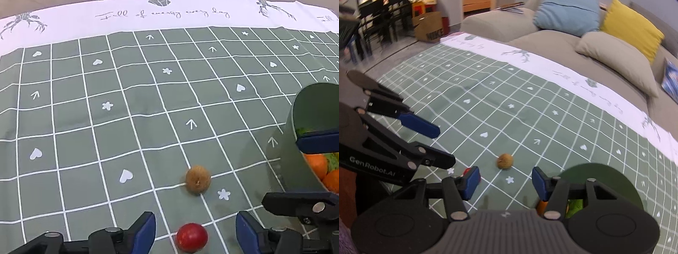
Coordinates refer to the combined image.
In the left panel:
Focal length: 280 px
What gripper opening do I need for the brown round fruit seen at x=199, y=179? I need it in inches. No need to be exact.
It's about 1 inch across.
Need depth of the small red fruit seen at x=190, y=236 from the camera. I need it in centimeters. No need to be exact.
Roughly 24 centimeters.
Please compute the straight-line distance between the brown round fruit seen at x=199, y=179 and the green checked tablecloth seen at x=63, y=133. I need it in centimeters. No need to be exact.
Just about 17 centimeters.
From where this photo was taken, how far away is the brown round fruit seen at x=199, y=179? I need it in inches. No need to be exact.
Roughly 11 inches from the viewpoint.
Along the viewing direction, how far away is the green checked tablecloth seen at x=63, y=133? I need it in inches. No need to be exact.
I'd estimate 12 inches.
